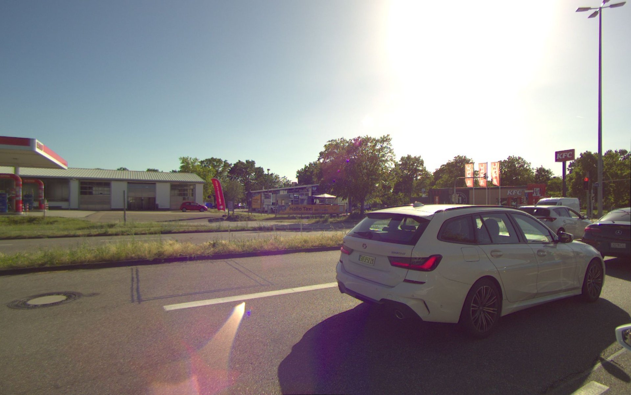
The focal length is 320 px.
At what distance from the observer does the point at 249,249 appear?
887cm

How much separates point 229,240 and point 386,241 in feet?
21.8

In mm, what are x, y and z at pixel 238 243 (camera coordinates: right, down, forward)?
(-2225, 1170, 9066)

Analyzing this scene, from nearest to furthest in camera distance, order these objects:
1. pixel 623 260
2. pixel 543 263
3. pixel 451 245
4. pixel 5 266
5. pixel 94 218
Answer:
pixel 451 245
pixel 543 263
pixel 5 266
pixel 623 260
pixel 94 218

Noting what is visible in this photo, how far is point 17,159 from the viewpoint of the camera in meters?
33.6

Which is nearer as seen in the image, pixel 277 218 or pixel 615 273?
pixel 615 273

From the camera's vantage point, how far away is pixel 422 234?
352 cm

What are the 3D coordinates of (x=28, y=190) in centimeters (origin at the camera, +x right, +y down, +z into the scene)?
(-3156, -95, 3524)

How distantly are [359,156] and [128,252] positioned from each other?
26.3 m

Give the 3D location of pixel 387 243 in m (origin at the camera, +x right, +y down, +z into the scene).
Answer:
(0.77, 0.46, 3.56)

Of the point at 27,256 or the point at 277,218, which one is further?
the point at 277,218

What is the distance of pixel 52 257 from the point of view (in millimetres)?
6852

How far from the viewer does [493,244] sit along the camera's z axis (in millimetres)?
3866

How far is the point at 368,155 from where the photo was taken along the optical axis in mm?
31182

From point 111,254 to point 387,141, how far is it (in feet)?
96.5

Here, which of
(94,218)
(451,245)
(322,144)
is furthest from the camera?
(322,144)

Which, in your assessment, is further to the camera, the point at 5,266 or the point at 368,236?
the point at 5,266

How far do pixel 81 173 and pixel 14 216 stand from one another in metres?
27.6

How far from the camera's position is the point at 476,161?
187ft

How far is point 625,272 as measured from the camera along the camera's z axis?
279 inches

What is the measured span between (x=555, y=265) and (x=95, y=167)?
216 feet

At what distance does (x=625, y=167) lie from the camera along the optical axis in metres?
65.5

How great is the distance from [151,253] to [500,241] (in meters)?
7.47
